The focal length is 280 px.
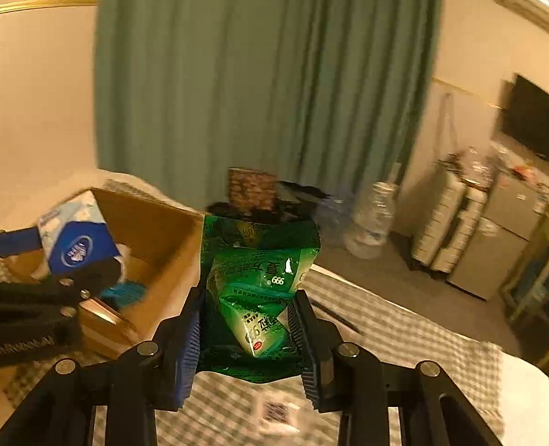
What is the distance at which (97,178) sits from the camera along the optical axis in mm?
723

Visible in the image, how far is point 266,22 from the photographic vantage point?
125.9 cm

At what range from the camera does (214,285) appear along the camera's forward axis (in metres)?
0.10

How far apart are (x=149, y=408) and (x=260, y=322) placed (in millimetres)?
50

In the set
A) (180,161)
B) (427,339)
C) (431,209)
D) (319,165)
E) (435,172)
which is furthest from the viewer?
(319,165)

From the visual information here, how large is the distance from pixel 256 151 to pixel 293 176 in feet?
1.69

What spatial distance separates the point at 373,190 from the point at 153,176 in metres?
1.13

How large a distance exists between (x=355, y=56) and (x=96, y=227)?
79.07 inches

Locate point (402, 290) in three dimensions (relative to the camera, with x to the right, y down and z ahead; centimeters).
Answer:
(73.4, 38.2, 144.7)

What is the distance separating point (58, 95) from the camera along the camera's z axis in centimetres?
52.7

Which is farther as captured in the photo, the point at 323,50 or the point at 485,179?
the point at 323,50

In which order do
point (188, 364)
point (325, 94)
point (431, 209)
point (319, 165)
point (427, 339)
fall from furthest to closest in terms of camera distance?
point (319, 165) → point (325, 94) → point (431, 209) → point (427, 339) → point (188, 364)

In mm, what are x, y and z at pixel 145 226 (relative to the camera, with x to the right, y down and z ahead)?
(-222, 7, 447)

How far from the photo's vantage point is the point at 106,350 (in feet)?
0.93

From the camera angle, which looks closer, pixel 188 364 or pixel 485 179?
pixel 188 364

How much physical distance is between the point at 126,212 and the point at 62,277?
370mm

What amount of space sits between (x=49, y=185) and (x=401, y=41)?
2044 mm

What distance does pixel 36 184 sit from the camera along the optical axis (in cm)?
57.5

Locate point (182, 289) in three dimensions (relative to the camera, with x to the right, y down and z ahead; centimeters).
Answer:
(-12.3, 9.1, 35.7)

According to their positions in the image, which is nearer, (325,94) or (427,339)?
(427,339)

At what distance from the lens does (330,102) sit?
1.90 meters

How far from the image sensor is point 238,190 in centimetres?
172.9

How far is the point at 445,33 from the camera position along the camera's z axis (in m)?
1.23
